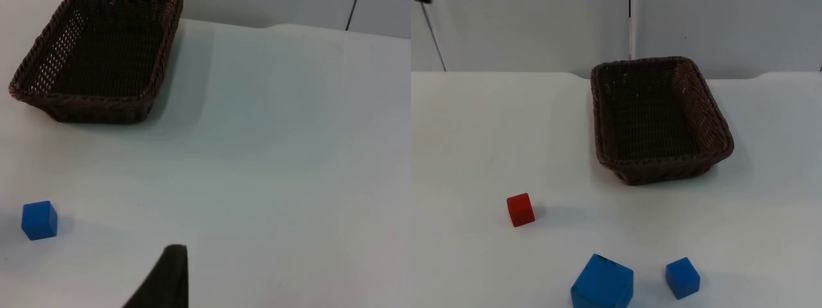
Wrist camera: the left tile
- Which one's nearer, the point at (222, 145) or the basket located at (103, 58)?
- the point at (222, 145)
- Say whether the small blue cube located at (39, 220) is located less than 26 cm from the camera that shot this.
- no
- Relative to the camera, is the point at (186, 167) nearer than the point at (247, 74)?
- yes
